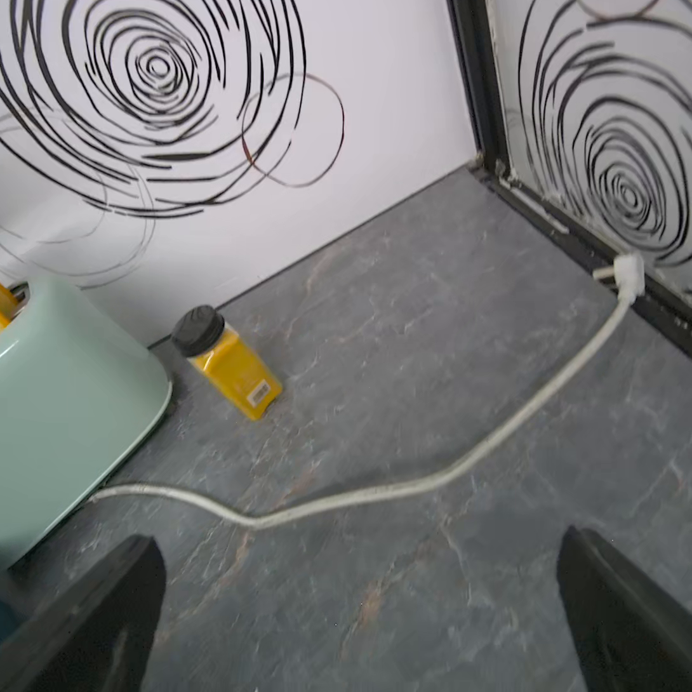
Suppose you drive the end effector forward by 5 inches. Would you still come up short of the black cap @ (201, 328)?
yes

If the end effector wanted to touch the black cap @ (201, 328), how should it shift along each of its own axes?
It's 12.9 centimetres left, 7.6 centimetres down and 23.4 centimetres forward.

